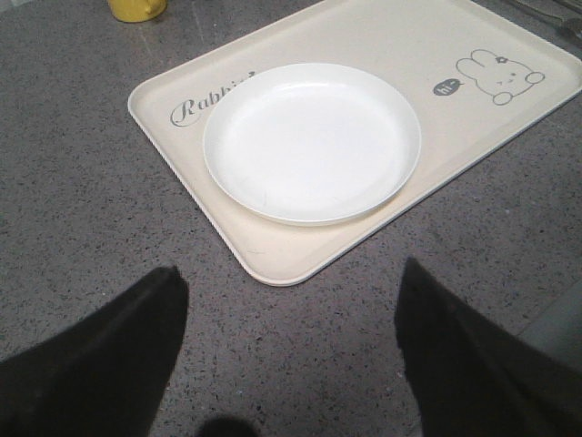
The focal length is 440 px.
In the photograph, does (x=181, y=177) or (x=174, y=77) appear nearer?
(x=181, y=177)

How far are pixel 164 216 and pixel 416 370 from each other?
28.9cm

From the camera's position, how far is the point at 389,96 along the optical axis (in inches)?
15.91

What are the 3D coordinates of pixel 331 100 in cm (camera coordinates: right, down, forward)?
(3.8, -9.2, 42.2)

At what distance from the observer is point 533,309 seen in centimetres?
30.0

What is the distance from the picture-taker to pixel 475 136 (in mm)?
391

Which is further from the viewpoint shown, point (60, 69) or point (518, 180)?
point (60, 69)

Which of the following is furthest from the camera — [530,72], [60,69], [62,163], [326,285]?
[60,69]

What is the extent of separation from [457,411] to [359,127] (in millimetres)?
334

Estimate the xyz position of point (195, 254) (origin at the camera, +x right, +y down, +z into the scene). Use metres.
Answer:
(-0.072, 0.042, 0.337)

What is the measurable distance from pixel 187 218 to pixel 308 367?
0.15 meters

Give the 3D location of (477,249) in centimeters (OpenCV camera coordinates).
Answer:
(13.6, 3.8, 32.8)

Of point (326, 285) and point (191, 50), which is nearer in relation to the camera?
point (326, 285)

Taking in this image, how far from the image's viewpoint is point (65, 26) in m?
0.53

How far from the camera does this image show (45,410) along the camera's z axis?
6.4cm

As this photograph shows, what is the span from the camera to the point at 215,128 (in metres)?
0.39

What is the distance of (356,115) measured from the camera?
0.41 metres

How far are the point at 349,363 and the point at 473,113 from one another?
0.25 m

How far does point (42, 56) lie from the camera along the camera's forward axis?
49.6 centimetres

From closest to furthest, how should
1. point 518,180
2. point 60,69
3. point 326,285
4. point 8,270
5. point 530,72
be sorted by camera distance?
point 326,285, point 8,270, point 518,180, point 530,72, point 60,69

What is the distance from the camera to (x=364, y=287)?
12.39 inches

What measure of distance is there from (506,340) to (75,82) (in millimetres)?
489

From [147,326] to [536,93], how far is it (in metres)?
0.43
